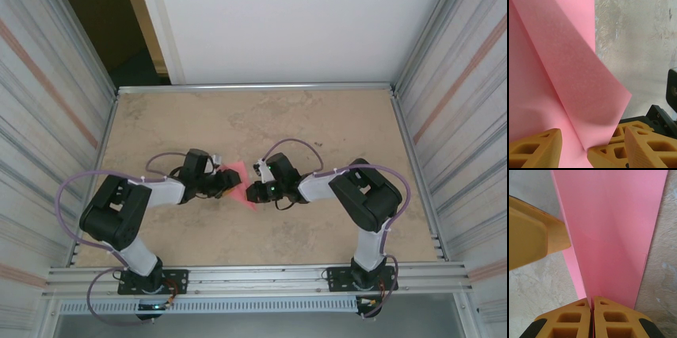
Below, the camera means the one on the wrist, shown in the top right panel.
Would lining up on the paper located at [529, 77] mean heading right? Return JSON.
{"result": false}
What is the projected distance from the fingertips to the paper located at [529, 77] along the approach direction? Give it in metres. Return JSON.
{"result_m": 0.008}
